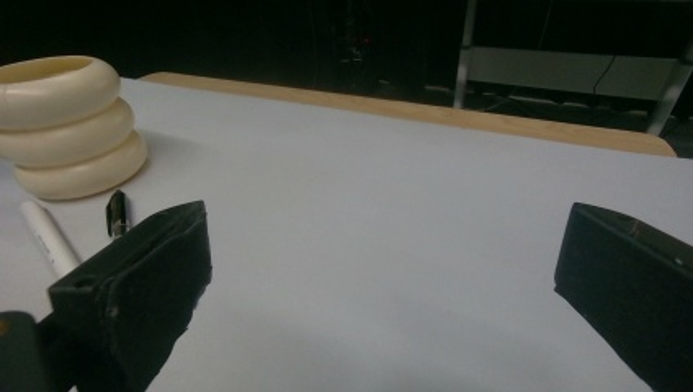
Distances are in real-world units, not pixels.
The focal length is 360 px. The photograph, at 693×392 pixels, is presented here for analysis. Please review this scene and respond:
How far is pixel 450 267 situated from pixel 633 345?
156 mm

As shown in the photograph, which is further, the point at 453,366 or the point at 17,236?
the point at 17,236

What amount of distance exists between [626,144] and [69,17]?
1.258m

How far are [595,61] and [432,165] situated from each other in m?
1.459

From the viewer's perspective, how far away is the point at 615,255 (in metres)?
0.072

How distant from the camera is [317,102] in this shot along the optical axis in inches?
20.22

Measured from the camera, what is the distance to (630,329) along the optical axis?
0.230 ft

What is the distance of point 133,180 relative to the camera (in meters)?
0.326

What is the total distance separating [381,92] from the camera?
2136 millimetres

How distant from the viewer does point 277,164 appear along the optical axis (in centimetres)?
33.8

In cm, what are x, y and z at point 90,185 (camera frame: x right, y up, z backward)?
(-21.4, 0.8, -29.5)

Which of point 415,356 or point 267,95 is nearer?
point 415,356

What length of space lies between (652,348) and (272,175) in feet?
0.945

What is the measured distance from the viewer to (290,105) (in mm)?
456

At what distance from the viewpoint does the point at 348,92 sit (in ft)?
6.155

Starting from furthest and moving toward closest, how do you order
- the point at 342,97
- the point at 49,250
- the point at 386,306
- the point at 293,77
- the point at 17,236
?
the point at 293,77
the point at 342,97
the point at 17,236
the point at 49,250
the point at 386,306

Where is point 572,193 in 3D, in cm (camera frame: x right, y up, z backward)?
(17.9, 0.2, -27.9)

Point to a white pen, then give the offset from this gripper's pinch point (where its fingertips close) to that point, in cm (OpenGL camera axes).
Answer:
(49, 237), offset (-21.7, -2.3, -13.5)
